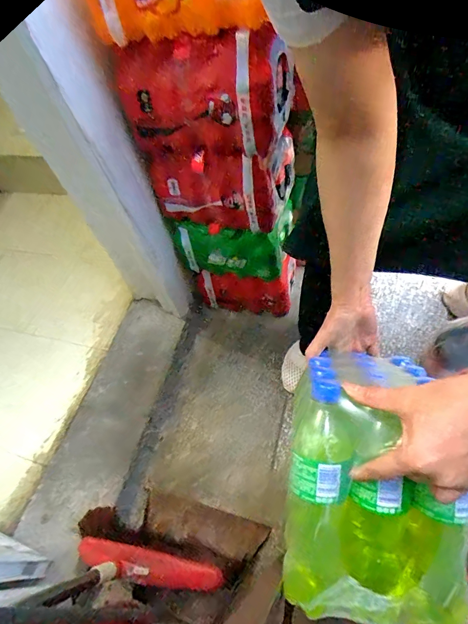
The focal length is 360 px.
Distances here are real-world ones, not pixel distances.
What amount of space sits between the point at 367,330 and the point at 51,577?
72.8cm

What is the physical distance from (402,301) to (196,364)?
0.57m

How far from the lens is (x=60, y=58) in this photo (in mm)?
499

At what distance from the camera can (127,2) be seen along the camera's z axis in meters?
0.46

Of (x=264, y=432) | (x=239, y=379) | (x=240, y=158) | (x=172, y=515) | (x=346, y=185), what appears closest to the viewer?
(x=346, y=185)

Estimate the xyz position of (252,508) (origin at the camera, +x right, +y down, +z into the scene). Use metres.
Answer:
(0.039, 0.404, 0.736)

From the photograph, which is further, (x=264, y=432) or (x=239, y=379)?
(x=239, y=379)

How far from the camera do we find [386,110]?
40.2 centimetres

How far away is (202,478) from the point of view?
0.78 m

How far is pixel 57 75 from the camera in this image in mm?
498

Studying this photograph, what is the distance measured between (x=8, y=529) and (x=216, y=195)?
810 mm

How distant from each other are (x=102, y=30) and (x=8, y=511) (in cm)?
90.8

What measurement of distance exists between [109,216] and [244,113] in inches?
14.90

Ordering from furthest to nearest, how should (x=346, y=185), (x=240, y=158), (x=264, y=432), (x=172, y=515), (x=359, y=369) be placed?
(x=264, y=432) > (x=172, y=515) > (x=240, y=158) > (x=359, y=369) > (x=346, y=185)

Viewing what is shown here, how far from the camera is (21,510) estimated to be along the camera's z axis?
778mm

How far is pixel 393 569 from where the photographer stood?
35.9 centimetres

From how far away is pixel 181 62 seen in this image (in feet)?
1.66

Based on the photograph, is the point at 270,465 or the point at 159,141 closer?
the point at 159,141

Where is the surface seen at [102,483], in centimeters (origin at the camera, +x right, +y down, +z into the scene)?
(-28.3, 37.0, 77.4)

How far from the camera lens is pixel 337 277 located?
0.51 metres

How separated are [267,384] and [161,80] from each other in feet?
2.17

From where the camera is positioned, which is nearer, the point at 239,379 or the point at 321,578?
the point at 321,578

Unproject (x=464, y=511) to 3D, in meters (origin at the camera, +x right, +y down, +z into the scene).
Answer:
(0.217, 0.188, 0.338)
